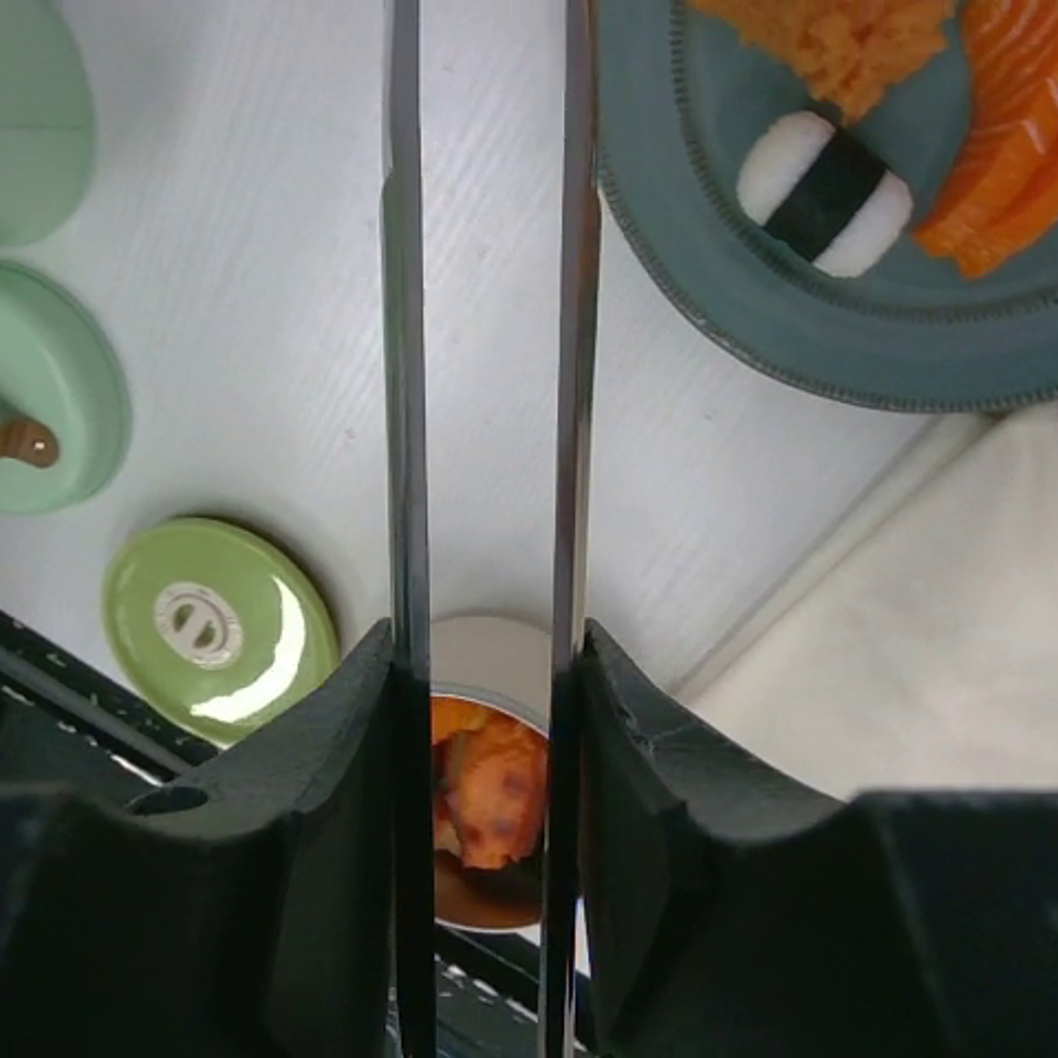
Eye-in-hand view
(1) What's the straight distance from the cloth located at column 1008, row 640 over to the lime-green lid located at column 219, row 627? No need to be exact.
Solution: That's roughly 0.32 metres.
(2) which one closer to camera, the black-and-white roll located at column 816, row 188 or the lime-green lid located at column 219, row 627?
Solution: Going with the black-and-white roll.
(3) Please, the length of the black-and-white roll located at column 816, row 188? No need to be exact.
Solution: My estimate is 0.05 metres.
